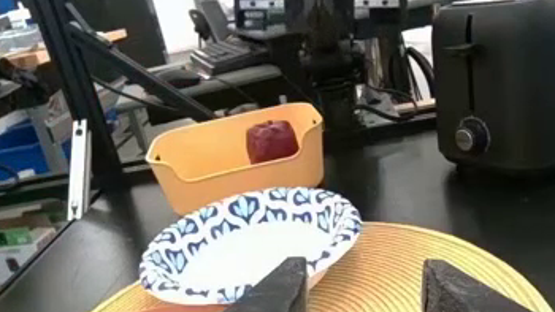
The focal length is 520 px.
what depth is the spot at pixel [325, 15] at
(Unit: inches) 20.5 in, roughly.
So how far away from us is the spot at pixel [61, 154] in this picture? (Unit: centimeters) Maybe 245.0 cm.
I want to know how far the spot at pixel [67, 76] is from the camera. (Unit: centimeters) 75.0 cm or so.
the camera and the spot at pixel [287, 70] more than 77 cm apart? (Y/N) Y
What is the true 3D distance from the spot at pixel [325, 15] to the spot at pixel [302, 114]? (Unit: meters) Somewhere around 0.179 m.
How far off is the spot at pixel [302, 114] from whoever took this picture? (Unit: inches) Maybe 26.6 in.
